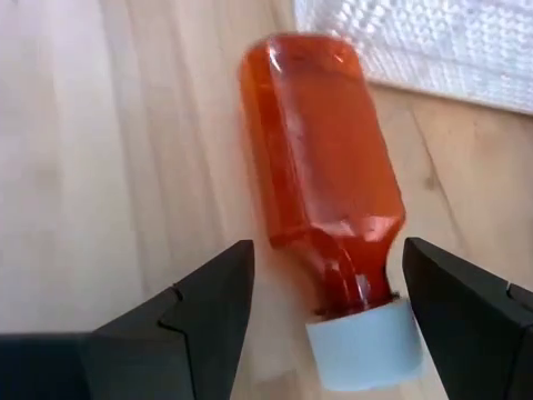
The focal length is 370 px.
Query: If a loop walks image rows from top to bottom, which of the small red bottle located at (331, 196) or the white cap located at (365, 343) does it hit first?
Result: the small red bottle
Query: From the viewpoint of someone looking back toward the camera, is the white cap located at (365, 343) on their left or right?
Result: left
